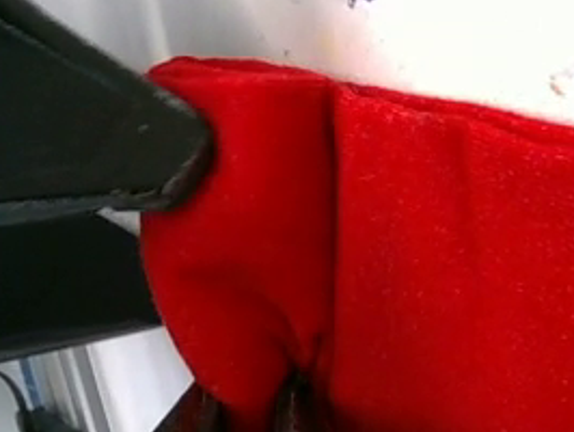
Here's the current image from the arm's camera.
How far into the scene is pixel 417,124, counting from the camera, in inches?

around 4.4 in

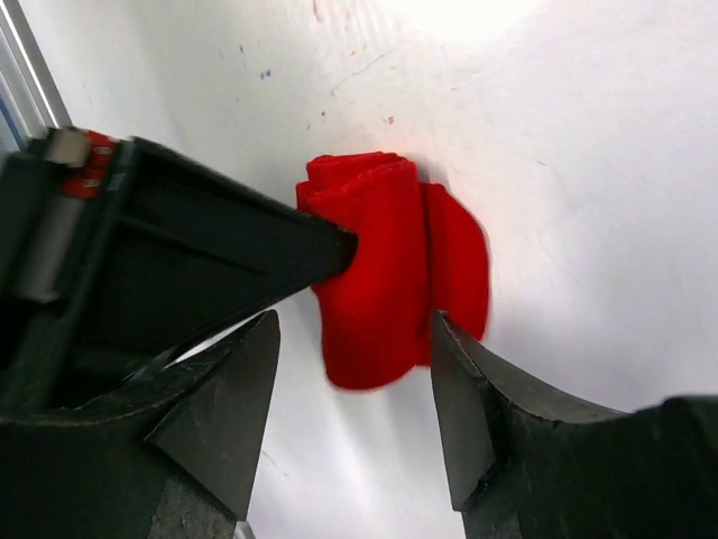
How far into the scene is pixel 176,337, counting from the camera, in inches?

around 5.1 in

